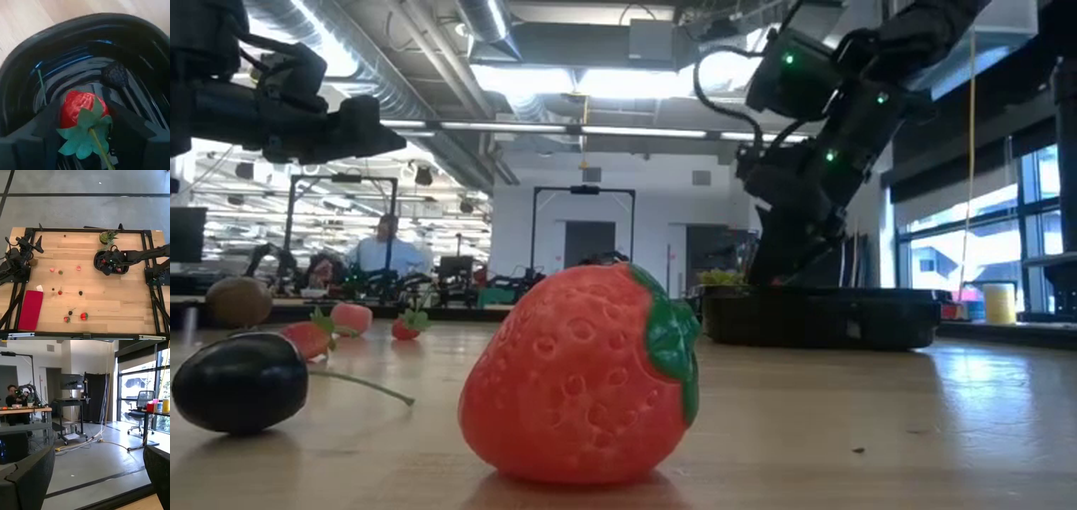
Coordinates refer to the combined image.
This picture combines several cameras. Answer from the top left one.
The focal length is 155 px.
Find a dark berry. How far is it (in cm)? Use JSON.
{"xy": [115, 74], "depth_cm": 15.3}
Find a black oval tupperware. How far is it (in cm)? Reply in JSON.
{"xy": [14, 71], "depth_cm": 12.6}
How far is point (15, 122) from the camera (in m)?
0.125
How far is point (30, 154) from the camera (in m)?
0.049
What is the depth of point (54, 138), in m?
0.082
